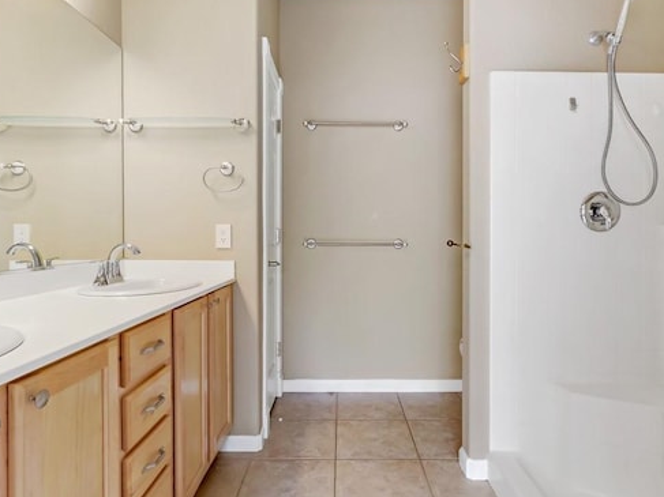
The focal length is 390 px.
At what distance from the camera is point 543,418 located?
1615mm

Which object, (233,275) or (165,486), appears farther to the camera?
(233,275)

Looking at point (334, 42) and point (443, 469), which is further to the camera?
point (334, 42)

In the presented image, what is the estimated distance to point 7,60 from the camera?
4.43 feet

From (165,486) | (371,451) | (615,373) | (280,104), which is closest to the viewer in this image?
(165,486)

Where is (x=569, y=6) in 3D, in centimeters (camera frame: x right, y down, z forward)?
(105, -107, 162)

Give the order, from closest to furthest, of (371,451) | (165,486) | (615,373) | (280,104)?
(165,486), (615,373), (371,451), (280,104)

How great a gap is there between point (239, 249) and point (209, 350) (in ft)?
1.65

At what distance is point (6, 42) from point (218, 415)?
1604 mm

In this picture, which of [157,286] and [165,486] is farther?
[157,286]

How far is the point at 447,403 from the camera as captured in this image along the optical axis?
7.96ft

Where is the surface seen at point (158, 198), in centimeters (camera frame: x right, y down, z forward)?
(-84, -25, 193)

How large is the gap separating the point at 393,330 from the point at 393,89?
63.0 inches

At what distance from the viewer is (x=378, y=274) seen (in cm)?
257

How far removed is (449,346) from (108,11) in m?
2.64

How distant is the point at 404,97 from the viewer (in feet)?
8.22

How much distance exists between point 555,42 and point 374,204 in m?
1.31

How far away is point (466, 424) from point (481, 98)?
1.45m

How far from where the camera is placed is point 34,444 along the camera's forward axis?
0.78 m

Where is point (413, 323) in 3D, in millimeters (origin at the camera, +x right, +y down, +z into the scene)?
(551, 495, 2568)

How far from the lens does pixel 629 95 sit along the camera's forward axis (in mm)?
1583

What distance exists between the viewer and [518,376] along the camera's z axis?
1.66 metres

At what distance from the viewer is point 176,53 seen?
74.7 inches
